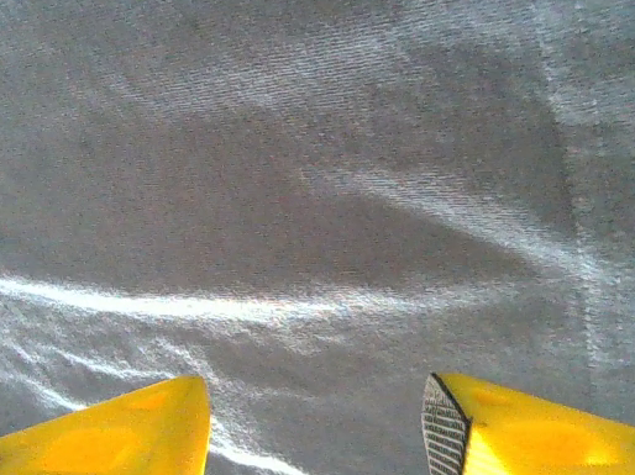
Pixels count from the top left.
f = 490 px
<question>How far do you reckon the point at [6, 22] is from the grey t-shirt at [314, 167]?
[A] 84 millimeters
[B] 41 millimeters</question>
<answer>A</answer>
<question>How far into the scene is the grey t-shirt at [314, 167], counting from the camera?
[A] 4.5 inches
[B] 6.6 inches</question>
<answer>A</answer>
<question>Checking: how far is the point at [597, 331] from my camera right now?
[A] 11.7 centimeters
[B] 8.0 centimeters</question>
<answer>A</answer>
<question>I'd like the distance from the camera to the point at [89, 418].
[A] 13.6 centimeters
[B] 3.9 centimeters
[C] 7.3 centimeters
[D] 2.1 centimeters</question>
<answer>C</answer>
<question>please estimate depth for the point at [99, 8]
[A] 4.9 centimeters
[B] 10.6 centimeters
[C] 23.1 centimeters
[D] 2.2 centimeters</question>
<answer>B</answer>
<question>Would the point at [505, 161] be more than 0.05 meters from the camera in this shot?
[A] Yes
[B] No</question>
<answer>A</answer>
